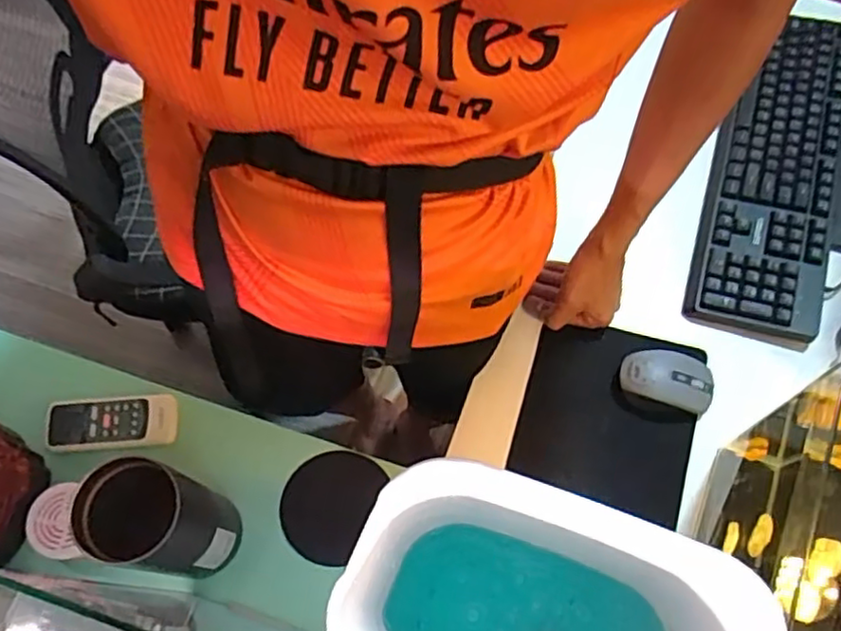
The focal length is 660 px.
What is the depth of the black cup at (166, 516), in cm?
58.5
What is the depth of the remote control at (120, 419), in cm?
68.1
